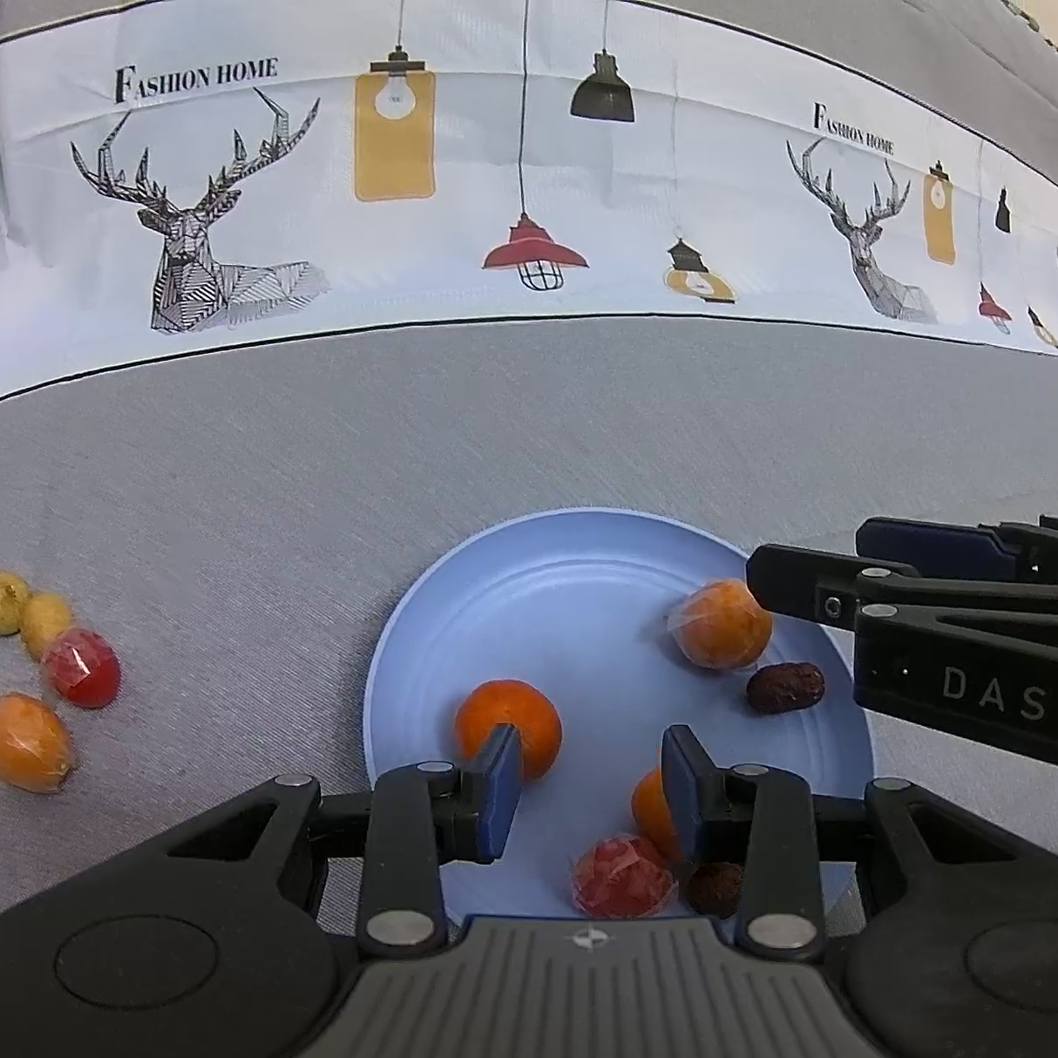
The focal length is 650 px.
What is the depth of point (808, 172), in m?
0.522
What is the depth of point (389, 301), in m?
0.383
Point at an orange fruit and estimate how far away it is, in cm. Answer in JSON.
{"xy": [500, 701], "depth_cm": 21.6}
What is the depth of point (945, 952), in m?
0.049
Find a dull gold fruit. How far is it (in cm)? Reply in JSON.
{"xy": [45, 619], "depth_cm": 18.8}
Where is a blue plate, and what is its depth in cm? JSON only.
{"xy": [559, 603], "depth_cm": 27.5}
